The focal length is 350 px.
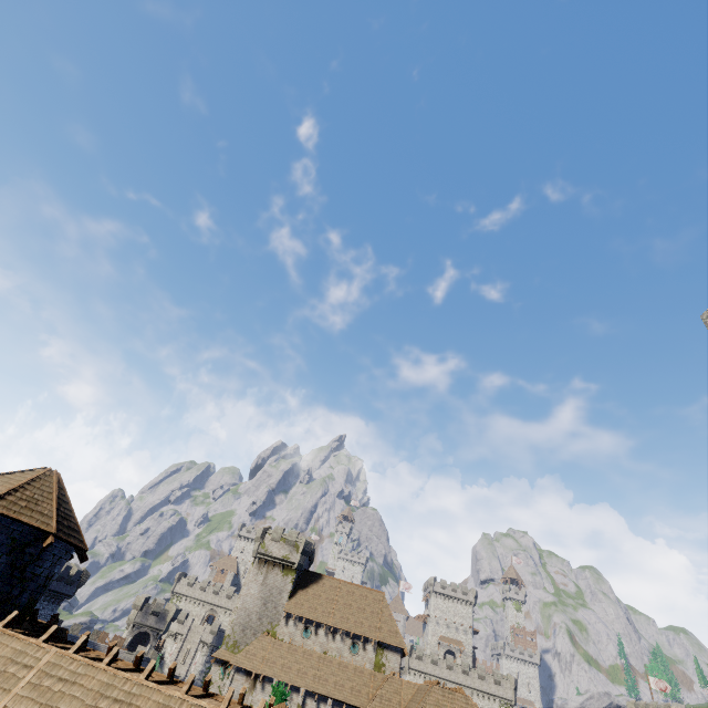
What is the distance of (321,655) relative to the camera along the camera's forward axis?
40500 millimetres

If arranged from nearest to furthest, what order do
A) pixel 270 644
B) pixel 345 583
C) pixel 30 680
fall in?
1. pixel 30 680
2. pixel 270 644
3. pixel 345 583

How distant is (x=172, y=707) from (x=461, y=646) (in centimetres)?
9377

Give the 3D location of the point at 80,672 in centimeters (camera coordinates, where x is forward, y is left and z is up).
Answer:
(1038, 803, -933)

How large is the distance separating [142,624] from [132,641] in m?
5.04

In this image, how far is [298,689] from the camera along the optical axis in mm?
37500

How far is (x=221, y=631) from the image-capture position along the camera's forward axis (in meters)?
68.1

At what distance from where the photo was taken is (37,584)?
13352 mm

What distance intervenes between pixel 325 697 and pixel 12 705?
128 ft

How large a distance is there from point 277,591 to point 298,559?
433cm

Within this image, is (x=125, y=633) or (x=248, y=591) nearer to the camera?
(x=248, y=591)

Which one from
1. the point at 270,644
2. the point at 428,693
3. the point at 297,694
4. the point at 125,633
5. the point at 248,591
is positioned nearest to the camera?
the point at 428,693

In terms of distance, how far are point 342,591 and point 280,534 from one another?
440 inches

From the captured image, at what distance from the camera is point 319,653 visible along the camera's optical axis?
4069 centimetres

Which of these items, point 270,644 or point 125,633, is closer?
point 270,644

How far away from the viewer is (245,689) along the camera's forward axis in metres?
12.1

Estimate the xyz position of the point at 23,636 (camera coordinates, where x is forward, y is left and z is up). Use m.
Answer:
(11.00, 10.26, -8.78)

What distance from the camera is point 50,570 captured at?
45.4 feet

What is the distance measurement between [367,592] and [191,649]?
43028mm

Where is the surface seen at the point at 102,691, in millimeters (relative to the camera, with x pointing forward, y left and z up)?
(10023, 7126, -9569)

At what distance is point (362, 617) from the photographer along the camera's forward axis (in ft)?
147

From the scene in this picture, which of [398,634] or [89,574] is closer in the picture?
[398,634]

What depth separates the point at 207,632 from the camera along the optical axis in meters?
67.4
